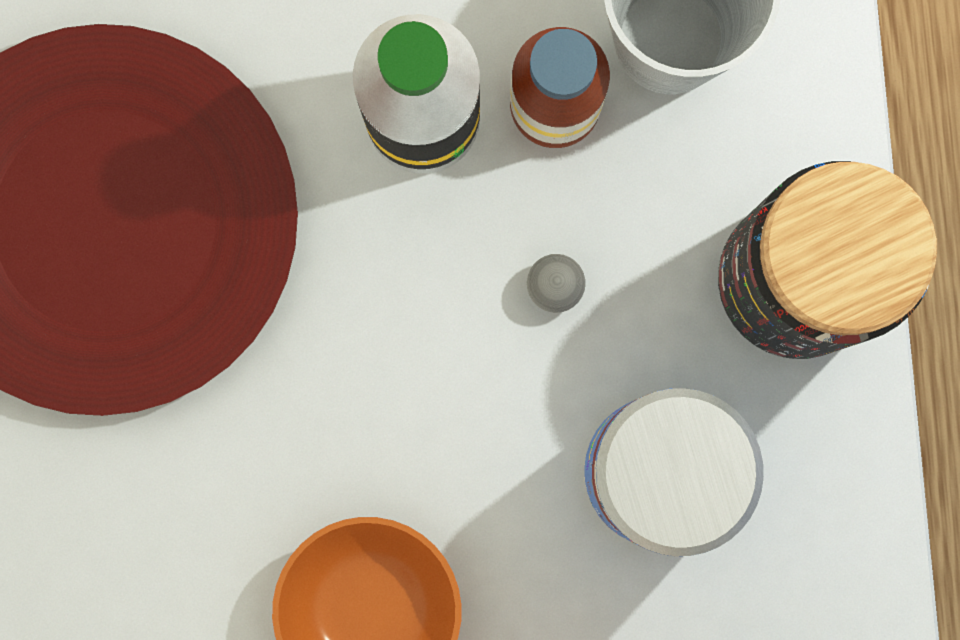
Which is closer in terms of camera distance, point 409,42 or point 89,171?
point 409,42

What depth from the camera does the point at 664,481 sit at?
870 mm

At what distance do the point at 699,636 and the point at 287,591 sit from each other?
203mm

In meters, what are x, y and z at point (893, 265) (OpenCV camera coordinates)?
(0.176, -0.023, 0.841)

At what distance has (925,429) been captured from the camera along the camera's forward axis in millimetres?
1813

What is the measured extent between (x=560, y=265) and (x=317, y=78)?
15.7cm

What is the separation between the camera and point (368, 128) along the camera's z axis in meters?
0.935

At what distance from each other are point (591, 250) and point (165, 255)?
0.212 meters

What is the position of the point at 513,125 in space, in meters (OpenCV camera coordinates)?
(0.017, -0.097, 0.993)

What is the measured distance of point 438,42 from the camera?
2.774 ft

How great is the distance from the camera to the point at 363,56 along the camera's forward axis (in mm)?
883

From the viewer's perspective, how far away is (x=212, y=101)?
0.982 m

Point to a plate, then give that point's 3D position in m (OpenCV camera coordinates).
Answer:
(133, 219), at (-0.172, -0.050, 0.986)

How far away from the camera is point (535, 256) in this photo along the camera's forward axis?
98.8cm

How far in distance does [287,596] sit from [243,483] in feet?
0.207

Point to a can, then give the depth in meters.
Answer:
(675,472), 0.870 meters

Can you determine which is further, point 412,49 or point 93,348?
point 93,348

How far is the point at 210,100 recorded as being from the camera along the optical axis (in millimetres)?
982

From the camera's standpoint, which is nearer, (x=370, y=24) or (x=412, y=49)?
(x=412, y=49)
